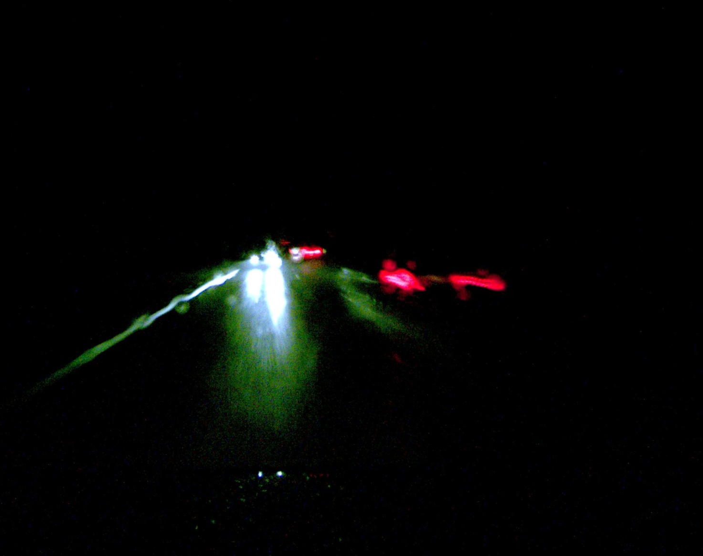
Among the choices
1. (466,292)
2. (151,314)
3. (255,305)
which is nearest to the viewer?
(466,292)

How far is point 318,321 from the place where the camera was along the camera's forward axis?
9657 mm

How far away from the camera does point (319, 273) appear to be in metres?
24.9

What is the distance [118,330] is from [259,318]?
345 cm

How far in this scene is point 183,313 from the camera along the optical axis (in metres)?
10.7

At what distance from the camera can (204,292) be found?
15866mm

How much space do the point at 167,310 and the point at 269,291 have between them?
5415 mm

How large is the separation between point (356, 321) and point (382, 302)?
1.40 metres

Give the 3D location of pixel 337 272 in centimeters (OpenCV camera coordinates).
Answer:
(-78, -30, 2608)

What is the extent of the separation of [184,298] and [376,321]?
646 centimetres

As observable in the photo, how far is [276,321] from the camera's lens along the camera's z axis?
9.61 m

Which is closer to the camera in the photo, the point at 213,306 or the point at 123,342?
the point at 123,342

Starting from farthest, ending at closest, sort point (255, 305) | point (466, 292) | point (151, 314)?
point (255, 305) → point (151, 314) → point (466, 292)

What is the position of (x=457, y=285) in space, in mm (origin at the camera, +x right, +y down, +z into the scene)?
(1481, 93, 6768)

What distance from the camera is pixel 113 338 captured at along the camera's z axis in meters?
7.00

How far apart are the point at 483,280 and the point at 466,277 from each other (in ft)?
0.73

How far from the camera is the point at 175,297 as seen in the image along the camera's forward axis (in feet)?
40.5

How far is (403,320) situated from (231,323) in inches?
150

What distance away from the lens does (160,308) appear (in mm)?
10658

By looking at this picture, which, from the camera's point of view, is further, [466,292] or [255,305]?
[255,305]

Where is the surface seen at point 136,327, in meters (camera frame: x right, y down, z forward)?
(-4.30, 1.03, 8.28)

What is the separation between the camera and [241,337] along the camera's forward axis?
7.93m

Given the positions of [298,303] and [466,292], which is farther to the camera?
[298,303]
